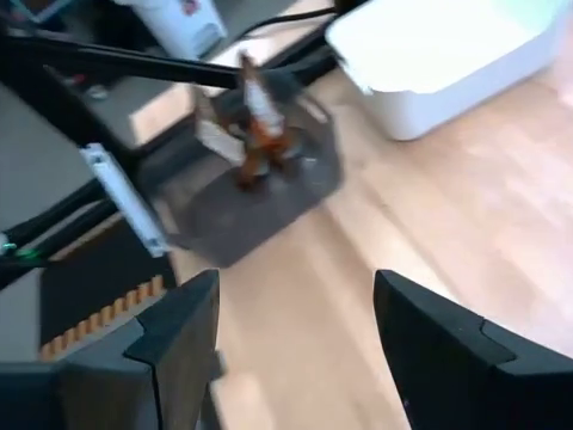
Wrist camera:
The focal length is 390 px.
For this image, determine the depth of the point at <519, 281>.

314 mm

Distance from the point at <174, 403> to the point at <313, 148>?

405 mm

How much deeper does the point at <277, 280> sit in the image than the point at <174, 403>?

321 mm

From where the camera sits, does the point at <313, 148> lie nearer than the point at <413, 307>? Write 1 for yes and 0 for no.

0

Please determine how far apart the point at <519, 281> and the point at <151, 294> are.

1389 mm

What is the depth value of the point at <151, 294>?

1476 mm

Along the viewing direction, how far away is the point at <356, 73>?

394 mm

